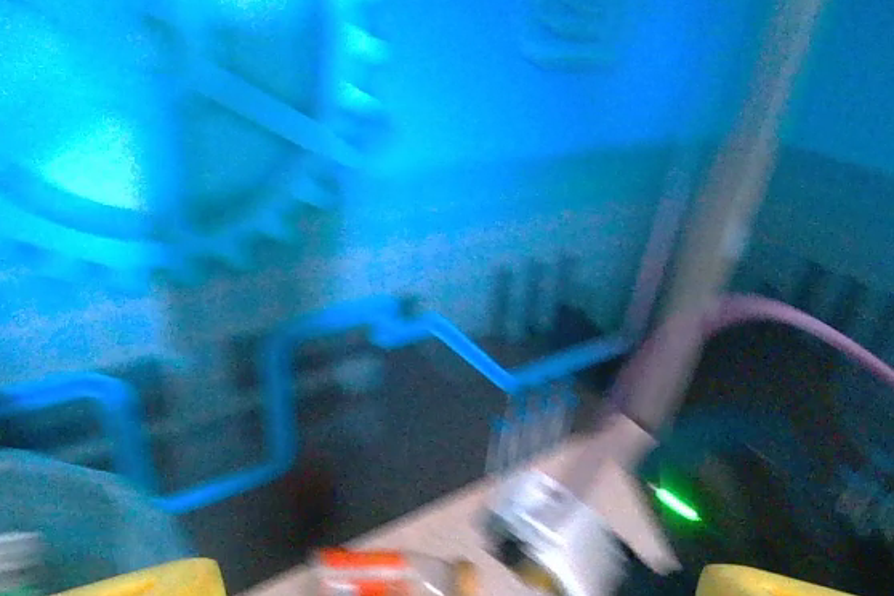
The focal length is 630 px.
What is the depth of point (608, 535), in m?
0.358
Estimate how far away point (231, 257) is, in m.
0.430
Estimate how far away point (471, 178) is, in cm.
51.8
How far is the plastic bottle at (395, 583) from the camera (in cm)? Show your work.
Real span ≈ 15.7 cm
Edges: (316, 583), (476, 583)
Apparent span = 476 - 316 = 160 px
Depth = focal length · real span / apparent span = 630 · 15.7 / 160 = 61.8 cm
